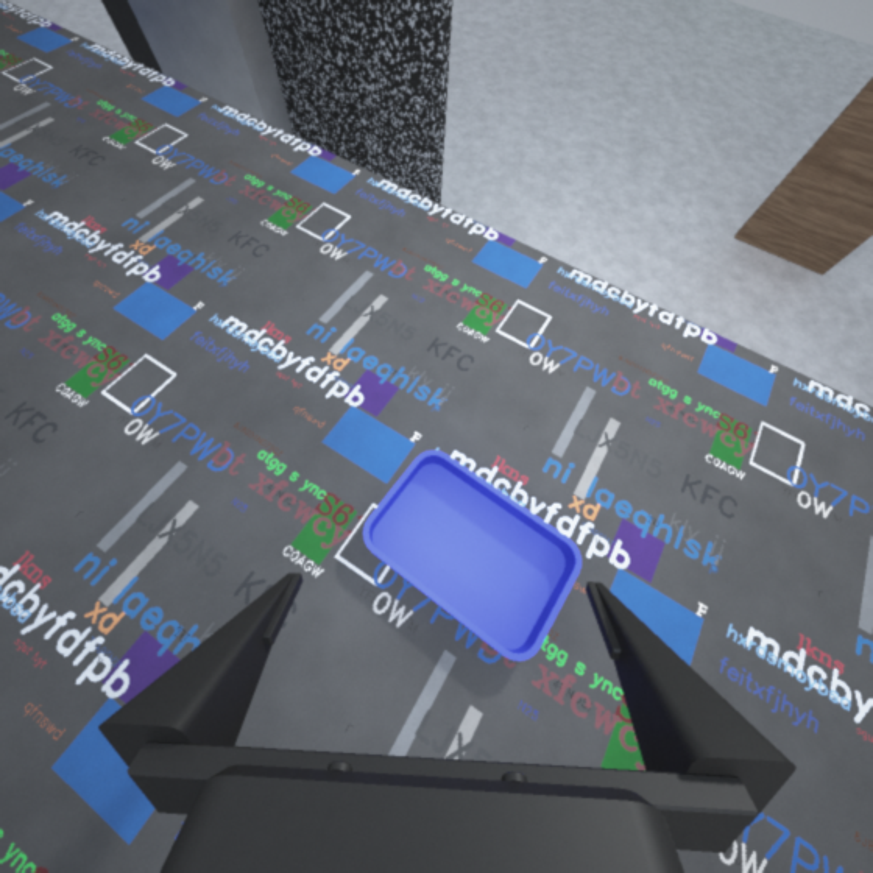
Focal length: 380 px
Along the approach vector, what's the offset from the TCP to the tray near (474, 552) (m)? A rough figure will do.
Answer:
About 0.06 meters, forward only.
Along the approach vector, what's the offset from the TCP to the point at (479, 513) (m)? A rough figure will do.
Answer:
About 0.08 meters, forward only.
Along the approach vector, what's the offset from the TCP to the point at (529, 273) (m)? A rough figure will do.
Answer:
About 0.23 meters, forward only.
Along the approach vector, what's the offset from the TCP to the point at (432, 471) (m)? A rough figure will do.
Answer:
About 0.10 meters, forward only.
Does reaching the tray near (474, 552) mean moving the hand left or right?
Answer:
Right.
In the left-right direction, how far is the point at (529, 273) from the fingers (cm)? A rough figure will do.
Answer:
6 centimeters to the right.
